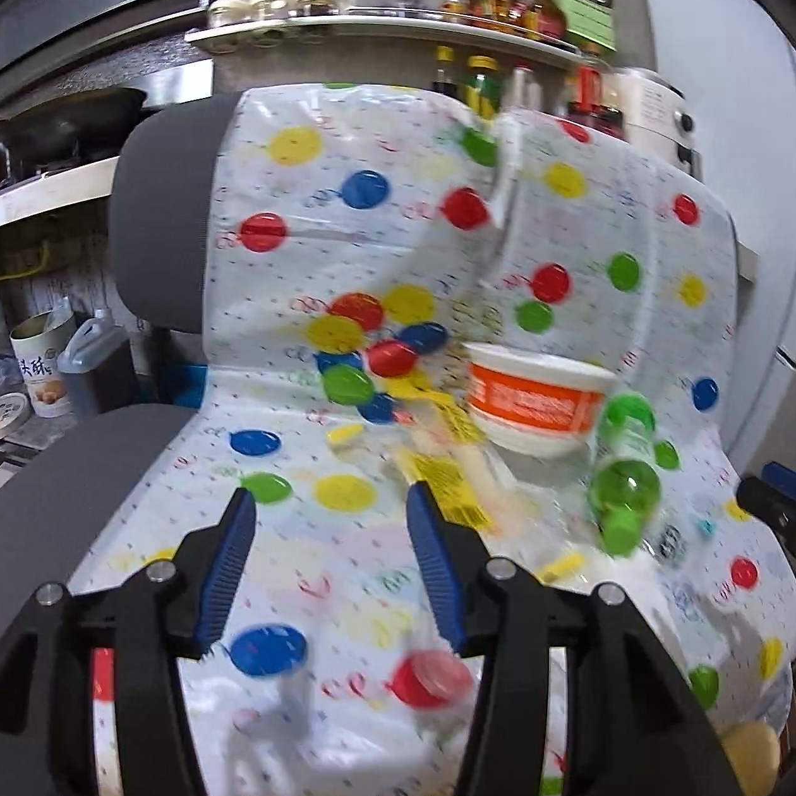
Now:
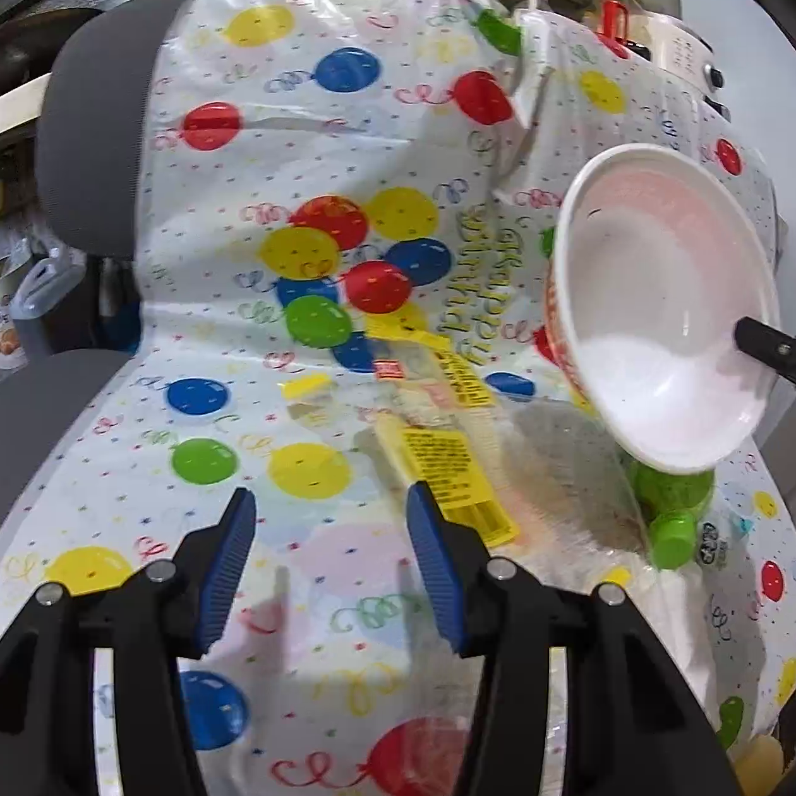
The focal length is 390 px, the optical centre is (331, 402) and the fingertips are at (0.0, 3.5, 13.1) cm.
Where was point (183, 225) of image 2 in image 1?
[242, 310]
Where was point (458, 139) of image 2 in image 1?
[448, 245]
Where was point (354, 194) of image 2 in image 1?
[373, 291]
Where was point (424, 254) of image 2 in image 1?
[427, 333]
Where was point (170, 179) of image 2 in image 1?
[231, 273]
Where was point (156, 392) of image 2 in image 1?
[222, 439]
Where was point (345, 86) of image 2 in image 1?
[364, 204]
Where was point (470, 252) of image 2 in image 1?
[461, 328]
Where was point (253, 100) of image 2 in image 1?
[295, 213]
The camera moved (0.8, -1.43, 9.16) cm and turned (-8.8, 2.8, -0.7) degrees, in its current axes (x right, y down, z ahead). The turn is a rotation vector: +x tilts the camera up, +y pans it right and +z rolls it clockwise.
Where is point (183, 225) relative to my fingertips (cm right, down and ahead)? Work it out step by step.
Match in image 1: (242, 310)
Lens distortion: too large to triangulate
Depth by eye ~ 26.0 cm
Right of the camera ~ -11.3 cm
Down from the camera ~ -13.5 cm
Offset = (right, down, depth) - fingertips = (-11.3, -13.5, 26.0) - (0.0, 3.5, 13.1) = (-11.3, -17.0, 12.9) cm
Is that point where the fingertips would close? no
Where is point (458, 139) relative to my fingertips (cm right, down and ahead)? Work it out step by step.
Match in image 1: (448, 245)
Lens distortion: too large to triangulate
Depth by eye ~ 19.8 cm
Right of the camera ~ 8.1 cm
Down from the camera ~ -16.8 cm
Offset = (right, down, depth) - fingertips = (8.1, -16.8, 19.8) - (0.0, 3.5, 13.1) = (8.1, -20.3, 6.7) cm
Is that point where the fingertips would close? no
